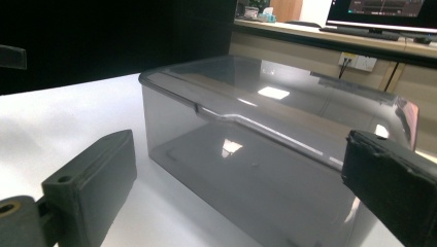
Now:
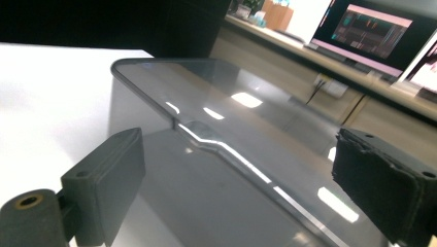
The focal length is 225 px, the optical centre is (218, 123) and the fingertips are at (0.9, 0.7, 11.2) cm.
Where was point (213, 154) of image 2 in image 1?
[233, 123]
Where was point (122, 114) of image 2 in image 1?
[155, 119]
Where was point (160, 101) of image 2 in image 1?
[181, 93]
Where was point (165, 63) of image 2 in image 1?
[184, 66]
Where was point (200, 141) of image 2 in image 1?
[220, 116]
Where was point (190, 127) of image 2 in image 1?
[212, 108]
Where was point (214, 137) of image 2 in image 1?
[232, 110]
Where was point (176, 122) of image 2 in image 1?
[199, 107]
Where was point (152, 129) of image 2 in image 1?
[186, 128]
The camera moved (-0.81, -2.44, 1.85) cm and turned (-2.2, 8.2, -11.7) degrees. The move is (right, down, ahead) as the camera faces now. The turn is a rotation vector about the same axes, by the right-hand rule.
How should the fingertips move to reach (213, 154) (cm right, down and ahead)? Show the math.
Match in image 1: (233, 123)
Lens distortion: small
With the camera's turn undone = (233, 123) rotated by (2.2, -8.2, 11.7) degrees = (202, 114)
Shift in y = 114 - 154 = -40 px
Pixels from centre = 114 - 123 = -9 px
Depth = (focal length · move down - pixels from centre · move ahead) / shift = (225 · (-2.44) - (-9) · 1.85) / (-40) = (-549 - (-16.65)) / (-40) = -532.35 / (-40) = 13.3 cm
Right of the camera = (x - centre x) · depth / focal length = (213 - 218) · 13.3 / 225 = -0.3 cm
Down from the camera = (y - centre y) · depth / focal length = (154 - 123) · 13.3 / 225 = 1.8 cm
Offset = (right, down, depth) - fingertips = (-0.3, 1.8, 13.3) - (0.9, 0.7, 11.2) = (-1.2, 1.1, 2.1) cm
Between the fingers? no
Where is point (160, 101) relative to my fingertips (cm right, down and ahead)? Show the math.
Match in image 1: (181, 93)
Lens distortion: small
With the camera's turn undone = (181, 93) rotated by (2.2, -8.2, 11.7) degrees = (155, 73)
Shift in y = 73 - 101 = -28 px
Pixels from centre = 73 - 123 = -50 px
Depth = (focal length · move down - pixels from centre · move ahead) / shift = (225 · (-2.44) - (-50) · 1.85) / (-28) = (-549 - (-92.5)) / (-28) = -456.5 / (-28) = 16.3 cm
Right of the camera = (x - centre x) · depth / focal length = (160 - 218) · 16.3 / 225 = -4.2 cm
Down from the camera = (y - centre y) · depth / focal length = (101 - 123) · 16.3 / 225 = -1.6 cm
Offset = (right, down, depth) - fingertips = (-4.2, -1.6, 16.3) - (0.9, 0.7, 11.2) = (-5.1, -2.3, 5.1) cm
Between the fingers? no
